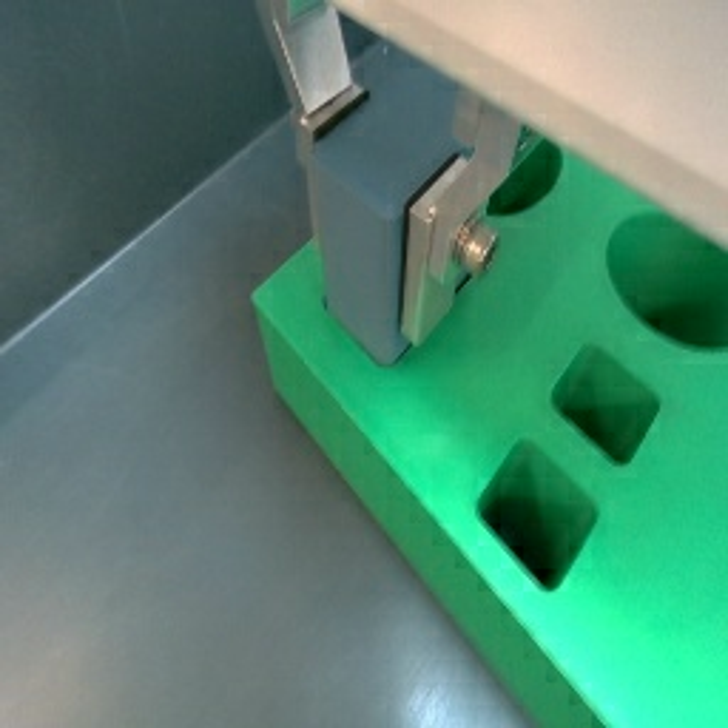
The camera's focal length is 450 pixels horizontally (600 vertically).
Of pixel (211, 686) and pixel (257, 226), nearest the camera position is pixel (211, 686).
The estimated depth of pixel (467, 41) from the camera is 72 millimeters.
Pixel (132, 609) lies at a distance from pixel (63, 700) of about 29 millimeters.
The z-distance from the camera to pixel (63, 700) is 157 millimeters.
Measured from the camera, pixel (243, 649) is 162 millimeters away.
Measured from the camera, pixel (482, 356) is 151 millimeters away.
